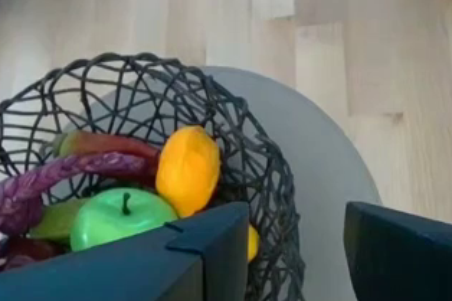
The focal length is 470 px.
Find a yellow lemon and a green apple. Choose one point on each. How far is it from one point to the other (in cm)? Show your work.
Yellow lemon: at (189, 167), depth ≈ 36.1 cm
Green apple: at (120, 216), depth ≈ 33.9 cm
Gap in the image plane ≈ 5.9 cm
Depth gap = 36.1 - 33.9 = 2.2 cm
Distance = √(gap in the image plane² + depth gap²) = √(5.9² + 2.2²) = 6.3 cm
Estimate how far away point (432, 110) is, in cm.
40.1
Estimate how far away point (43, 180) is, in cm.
36.6
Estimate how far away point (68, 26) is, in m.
0.54
